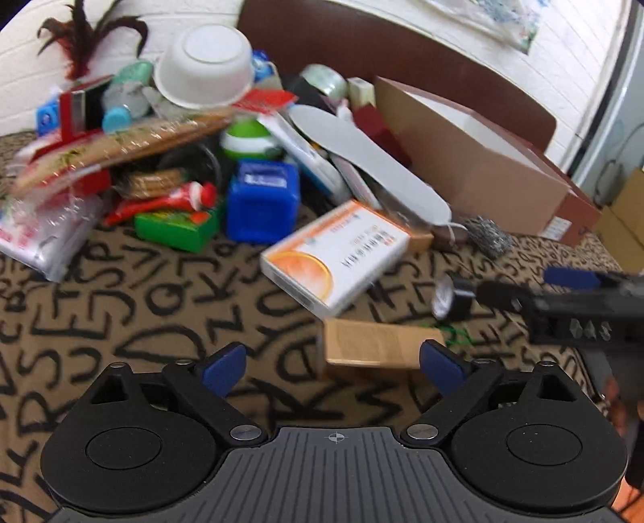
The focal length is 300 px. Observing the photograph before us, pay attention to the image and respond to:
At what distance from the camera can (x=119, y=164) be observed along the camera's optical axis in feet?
0.648

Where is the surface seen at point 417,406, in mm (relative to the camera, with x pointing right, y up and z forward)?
(54, -86, 176)

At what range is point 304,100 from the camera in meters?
0.384

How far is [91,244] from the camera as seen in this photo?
19.2cm

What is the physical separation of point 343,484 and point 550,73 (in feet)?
3.342

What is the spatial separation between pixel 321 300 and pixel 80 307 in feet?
0.569

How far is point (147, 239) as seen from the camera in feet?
0.703

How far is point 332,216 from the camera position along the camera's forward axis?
26.2cm

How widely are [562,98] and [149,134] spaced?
1074 millimetres

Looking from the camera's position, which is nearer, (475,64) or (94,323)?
(94,323)

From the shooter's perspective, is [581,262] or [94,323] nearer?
[94,323]

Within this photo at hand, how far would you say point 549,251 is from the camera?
44.3 cm

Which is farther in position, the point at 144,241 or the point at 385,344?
the point at 144,241

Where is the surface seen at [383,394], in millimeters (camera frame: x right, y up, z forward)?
(31, -76, 177)

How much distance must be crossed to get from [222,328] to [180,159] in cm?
16.0

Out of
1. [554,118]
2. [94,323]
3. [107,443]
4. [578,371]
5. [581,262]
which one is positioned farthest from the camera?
[554,118]

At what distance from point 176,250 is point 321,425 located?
0.172 m

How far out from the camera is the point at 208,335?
17.5 centimetres

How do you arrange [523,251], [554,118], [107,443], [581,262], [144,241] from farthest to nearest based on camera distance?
[554,118], [581,262], [523,251], [144,241], [107,443]

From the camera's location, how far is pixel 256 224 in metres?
0.238

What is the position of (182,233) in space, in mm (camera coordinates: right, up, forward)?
(-115, 30, 208)

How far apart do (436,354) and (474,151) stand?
272 millimetres

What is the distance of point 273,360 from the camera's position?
176 mm
